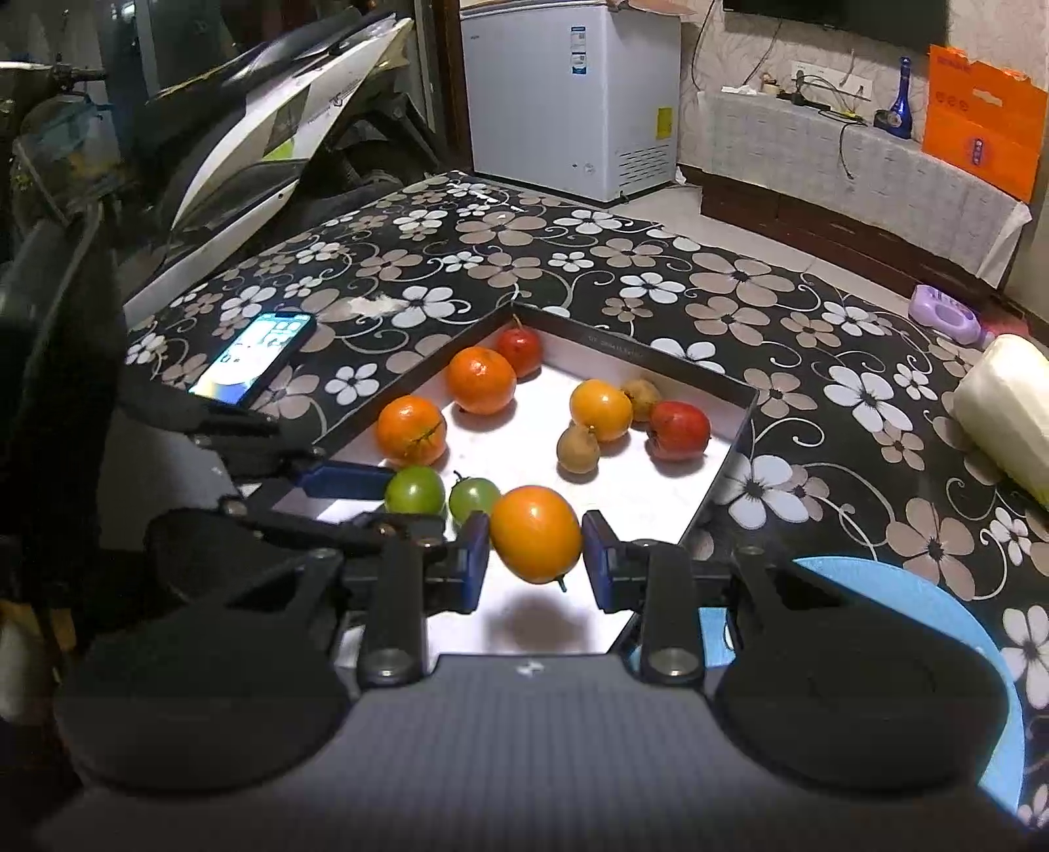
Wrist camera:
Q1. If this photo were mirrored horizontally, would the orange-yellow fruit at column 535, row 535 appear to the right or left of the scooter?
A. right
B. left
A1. B.

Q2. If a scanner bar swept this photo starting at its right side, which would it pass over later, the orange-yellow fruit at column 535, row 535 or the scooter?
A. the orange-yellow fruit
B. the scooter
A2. B.

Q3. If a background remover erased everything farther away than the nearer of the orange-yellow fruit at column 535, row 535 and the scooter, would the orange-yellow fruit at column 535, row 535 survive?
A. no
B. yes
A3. B.

